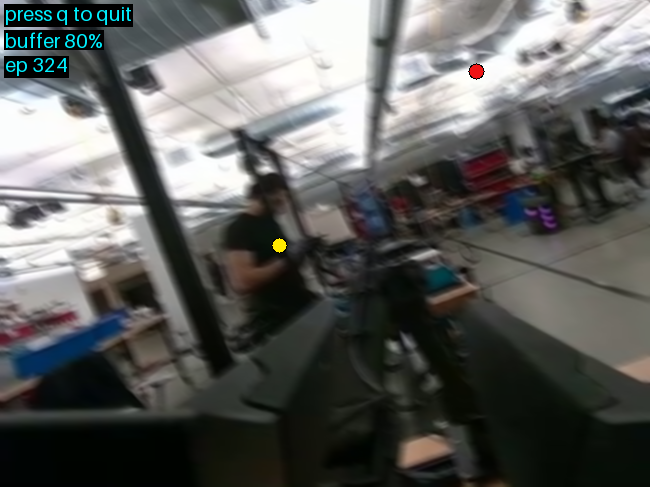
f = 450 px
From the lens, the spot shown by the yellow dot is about 2.21 meters away.
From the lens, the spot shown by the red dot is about 5.49 meters away.
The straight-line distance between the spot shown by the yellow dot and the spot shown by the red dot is 4.48 meters.
